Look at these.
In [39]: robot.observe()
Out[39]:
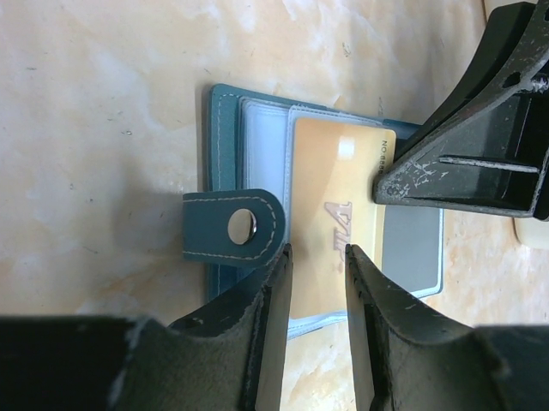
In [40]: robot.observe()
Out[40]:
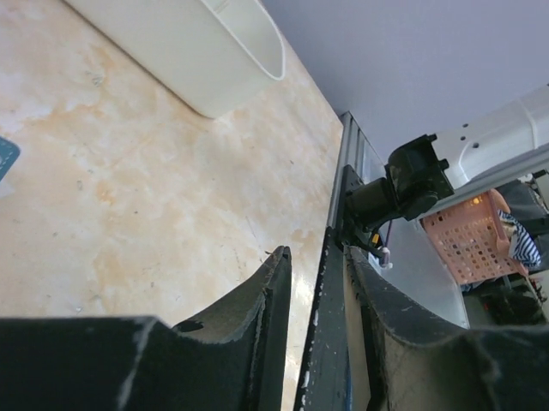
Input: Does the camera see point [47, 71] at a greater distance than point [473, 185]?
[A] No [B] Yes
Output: [A]
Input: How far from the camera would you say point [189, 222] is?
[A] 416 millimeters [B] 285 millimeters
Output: [B]
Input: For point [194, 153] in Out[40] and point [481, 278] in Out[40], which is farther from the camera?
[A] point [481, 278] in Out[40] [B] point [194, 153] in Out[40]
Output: [A]
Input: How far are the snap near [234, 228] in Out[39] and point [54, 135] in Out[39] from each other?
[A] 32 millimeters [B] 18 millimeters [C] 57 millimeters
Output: [C]
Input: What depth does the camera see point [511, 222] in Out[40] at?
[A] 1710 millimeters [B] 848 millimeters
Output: [B]
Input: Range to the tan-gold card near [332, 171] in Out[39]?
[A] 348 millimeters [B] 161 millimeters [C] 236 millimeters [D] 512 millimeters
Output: [B]
